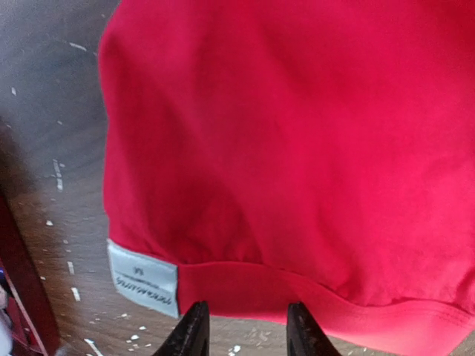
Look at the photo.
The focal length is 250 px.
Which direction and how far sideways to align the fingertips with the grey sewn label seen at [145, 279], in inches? It's 1.6in left.
